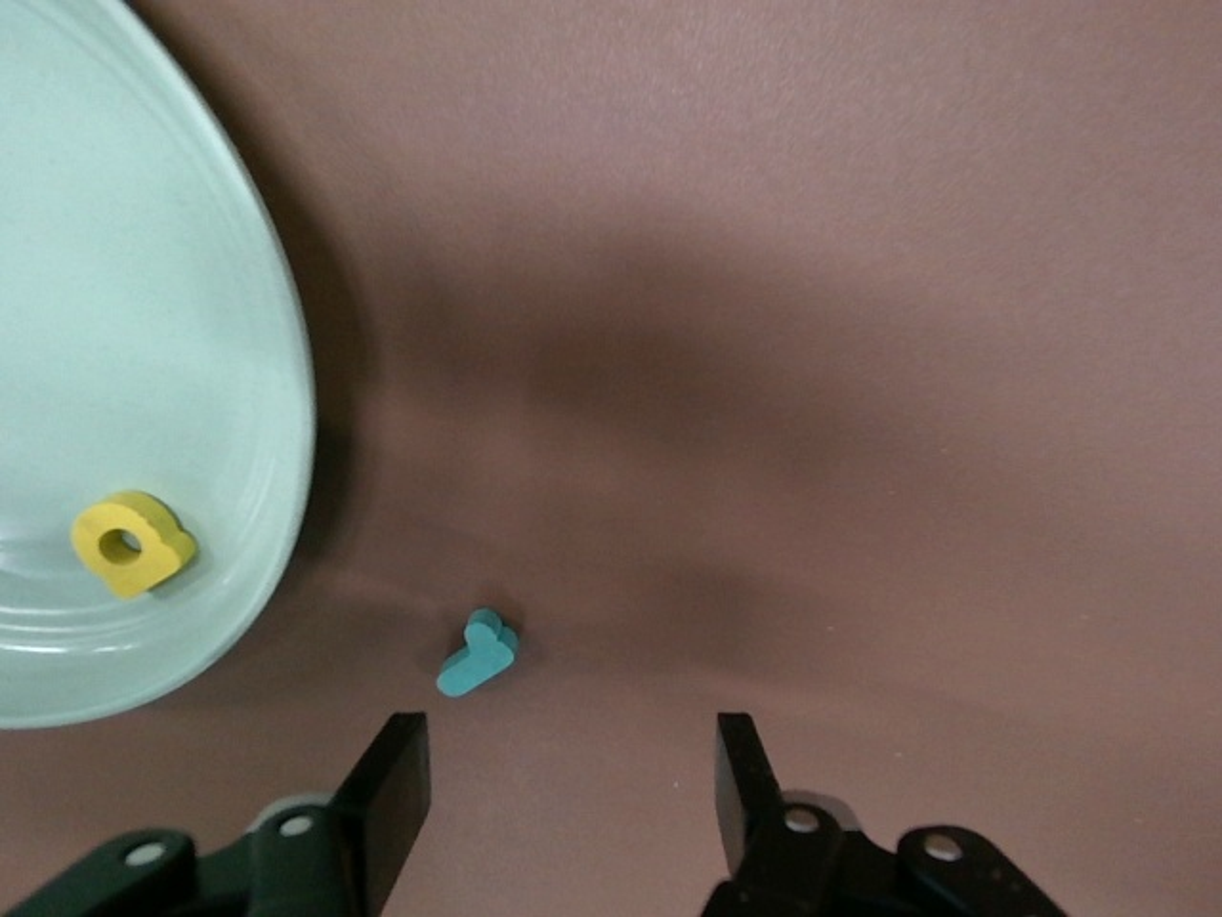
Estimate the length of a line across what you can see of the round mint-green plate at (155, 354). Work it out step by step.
Physical span ≈ 14.6 cm
Edges: (156, 44), (156, 696)
Span in the image = 696 − 44 = 652 px
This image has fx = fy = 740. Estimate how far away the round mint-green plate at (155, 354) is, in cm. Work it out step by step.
Distance from the camera = focal length × physical span / span in the image = 740 × 14.6 / 652 = 16.6 cm
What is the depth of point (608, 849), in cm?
23.5
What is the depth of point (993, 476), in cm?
18.2
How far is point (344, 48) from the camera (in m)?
0.153
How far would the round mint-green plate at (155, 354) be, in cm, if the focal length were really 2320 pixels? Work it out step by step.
Distance from the camera = focal length × physical span / span in the image = 2320 × 14.6 / 652 = 52.0 cm
